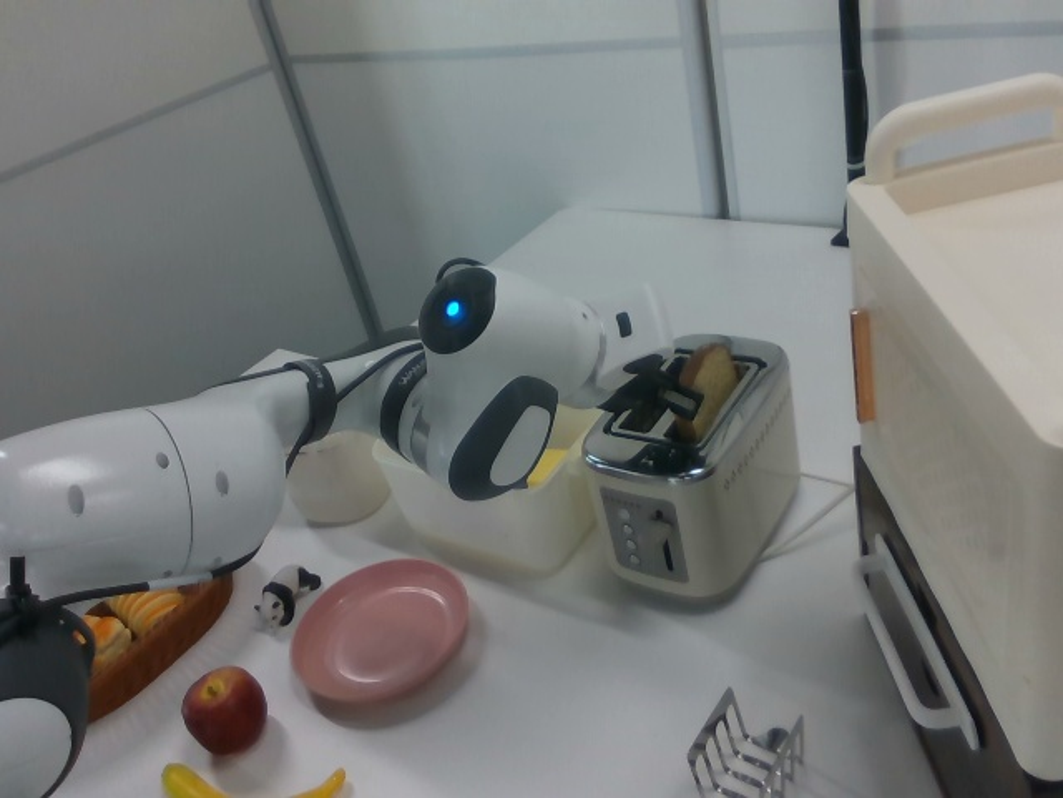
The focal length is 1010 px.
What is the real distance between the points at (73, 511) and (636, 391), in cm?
48.2
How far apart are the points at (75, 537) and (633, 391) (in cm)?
47.8
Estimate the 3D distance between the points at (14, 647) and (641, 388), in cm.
53.7
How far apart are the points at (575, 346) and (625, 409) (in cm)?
13.0
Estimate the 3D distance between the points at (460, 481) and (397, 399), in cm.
8.6
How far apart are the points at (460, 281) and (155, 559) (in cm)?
29.0
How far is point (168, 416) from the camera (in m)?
0.607
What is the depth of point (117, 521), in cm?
56.7
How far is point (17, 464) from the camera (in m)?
0.553
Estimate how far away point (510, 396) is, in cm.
75.5
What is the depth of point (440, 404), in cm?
75.6
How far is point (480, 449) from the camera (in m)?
0.755
